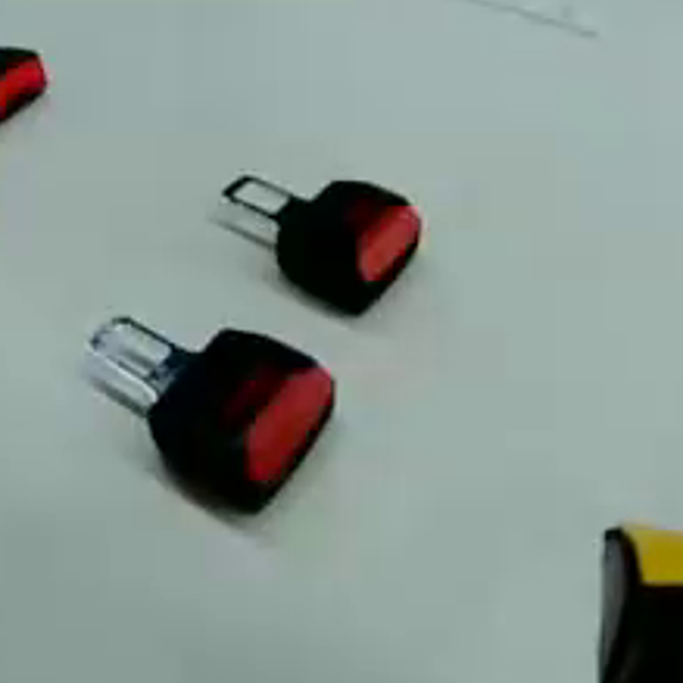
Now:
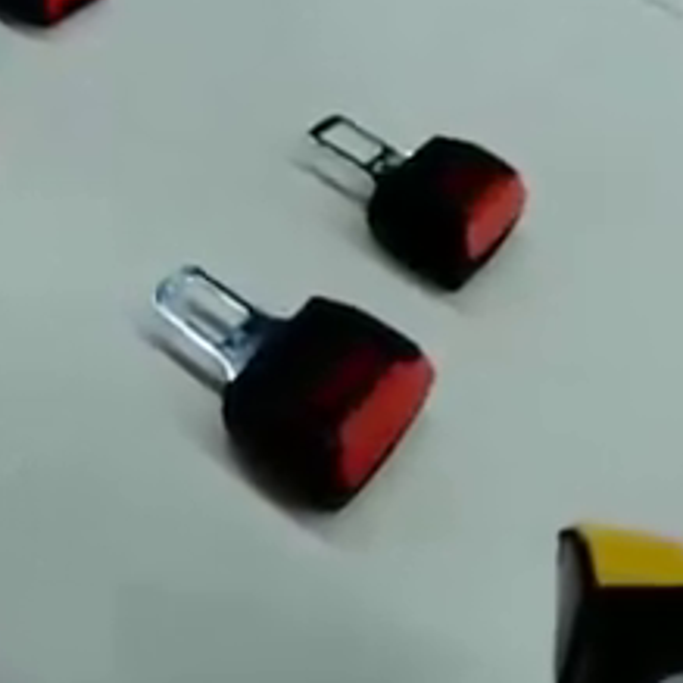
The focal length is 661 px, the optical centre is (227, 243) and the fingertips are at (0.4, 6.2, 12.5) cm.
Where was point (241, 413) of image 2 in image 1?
[164, 433]
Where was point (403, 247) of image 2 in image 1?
[309, 281]
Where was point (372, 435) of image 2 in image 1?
[278, 441]
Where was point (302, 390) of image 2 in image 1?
[213, 409]
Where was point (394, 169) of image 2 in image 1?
[296, 214]
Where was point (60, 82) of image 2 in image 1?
[9, 174]
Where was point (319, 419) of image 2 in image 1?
[227, 431]
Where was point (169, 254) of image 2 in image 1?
[102, 308]
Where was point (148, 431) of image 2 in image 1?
[85, 457]
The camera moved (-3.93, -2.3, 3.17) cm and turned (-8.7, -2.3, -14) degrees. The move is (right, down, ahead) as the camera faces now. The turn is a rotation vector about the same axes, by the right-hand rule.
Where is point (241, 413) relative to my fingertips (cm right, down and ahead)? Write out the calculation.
In image 1: (164, 433)
Lens distortion: small
Without the rotation = (164, 433) rotated by (8.7, 2.3, 14) degrees = (161, 312)
Shift in y = 312 - 413 = -101 px
Pixels from centre = 312 - 243 = 69 px
Depth = (focal length · move down - pixels from centre · move ahead) / shift = (661 · (-2.3) - 69 · 3.17) / (-101) = (-1520.3 - 218.73) / (-101) = -1739.03 / (-101) = 17.2 cm
Right of the camera = (x - centre x) · depth / focal length = (241 - 227) · 17.2 / 661 = 0.4 cm
Down from the camera = (y - centre y) · depth / focal length = (413 - 243) · 17.2 / 661 = 4.4 cm
From the fingertips = (right, down, depth) - fingertips = (0.4, 4.4, 17.2) - (0.4, 6.2, 12.5) = (0.0, -1.8, 4.7) cm
Between the fingers? no
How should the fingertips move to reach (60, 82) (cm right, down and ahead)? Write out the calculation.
In image 1: (9, 174)
Lens distortion: too large to triangulate
Depth ≈ 30.4 cm
Right of the camera ≈ -8.0 cm
Down from the camera ≈ -7.8 cm
From the fingertips = (right, down, depth) - fingertips = (-8.0, -7.8, 30.4) - (0.4, 6.2, 12.5) = (-8.4, -14.0, 17.9) cm
Between the fingers? no
